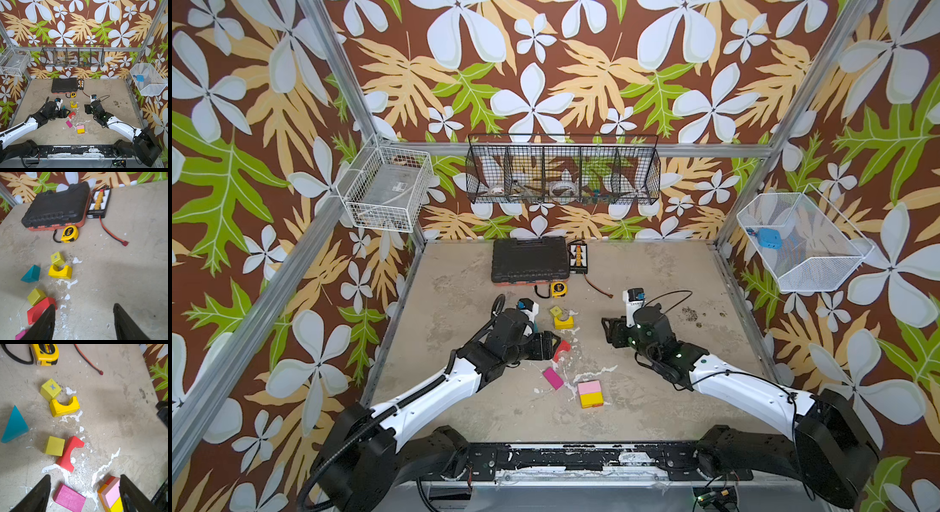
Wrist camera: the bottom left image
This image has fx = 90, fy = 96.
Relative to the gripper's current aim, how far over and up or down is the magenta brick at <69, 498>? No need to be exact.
left by 29 mm; down by 107 mm

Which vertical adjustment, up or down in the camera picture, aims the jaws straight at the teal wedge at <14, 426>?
up

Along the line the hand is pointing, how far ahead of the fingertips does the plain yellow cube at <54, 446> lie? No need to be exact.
78 mm

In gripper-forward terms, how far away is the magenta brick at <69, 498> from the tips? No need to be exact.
42 mm

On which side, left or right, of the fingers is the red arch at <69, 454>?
left

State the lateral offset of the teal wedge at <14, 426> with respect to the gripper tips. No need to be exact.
left by 109 mm

